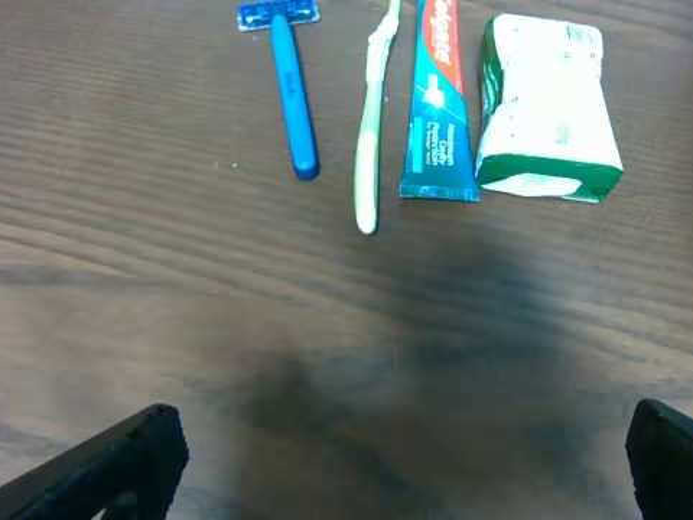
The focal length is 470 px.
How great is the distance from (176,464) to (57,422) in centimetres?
10.4

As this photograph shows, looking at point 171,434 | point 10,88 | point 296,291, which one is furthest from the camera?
point 10,88

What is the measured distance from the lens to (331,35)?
25.4cm

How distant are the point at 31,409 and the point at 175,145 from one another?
122 mm

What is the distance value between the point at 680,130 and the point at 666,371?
0.124 meters

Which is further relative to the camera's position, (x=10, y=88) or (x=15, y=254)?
(x=10, y=88)

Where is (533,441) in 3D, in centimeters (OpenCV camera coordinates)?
(6.6, 6.4, 15.9)

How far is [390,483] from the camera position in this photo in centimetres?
15.7

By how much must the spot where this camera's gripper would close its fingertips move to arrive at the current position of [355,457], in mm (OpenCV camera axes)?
(-5, 34, 67)

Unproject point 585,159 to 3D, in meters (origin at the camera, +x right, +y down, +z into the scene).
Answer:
(0.094, -0.039, 0.175)

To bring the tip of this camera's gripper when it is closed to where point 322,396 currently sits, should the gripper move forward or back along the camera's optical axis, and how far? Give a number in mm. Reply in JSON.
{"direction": "forward", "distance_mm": 77}

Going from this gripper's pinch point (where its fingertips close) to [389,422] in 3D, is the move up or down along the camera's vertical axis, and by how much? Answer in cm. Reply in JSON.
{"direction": "down", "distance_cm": 2.4}

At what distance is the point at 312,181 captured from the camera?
0.214 meters

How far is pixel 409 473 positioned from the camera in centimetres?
15.8

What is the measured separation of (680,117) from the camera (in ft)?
0.709

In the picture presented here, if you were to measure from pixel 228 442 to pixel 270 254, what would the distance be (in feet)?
0.241

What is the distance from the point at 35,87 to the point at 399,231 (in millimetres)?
199

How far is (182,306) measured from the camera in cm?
19.1

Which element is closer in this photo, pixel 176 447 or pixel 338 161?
pixel 176 447

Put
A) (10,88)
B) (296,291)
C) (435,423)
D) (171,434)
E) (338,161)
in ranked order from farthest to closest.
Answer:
1. (10,88)
2. (338,161)
3. (296,291)
4. (435,423)
5. (171,434)

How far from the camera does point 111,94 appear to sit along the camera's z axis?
244 mm

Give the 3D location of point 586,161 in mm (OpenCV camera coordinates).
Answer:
(94, -39, 175)

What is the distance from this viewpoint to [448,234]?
0.197m

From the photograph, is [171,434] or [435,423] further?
[435,423]

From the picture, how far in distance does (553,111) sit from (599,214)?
5.0 centimetres

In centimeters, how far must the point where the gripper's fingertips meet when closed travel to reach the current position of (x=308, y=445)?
7.9

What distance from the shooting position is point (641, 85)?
22.6cm
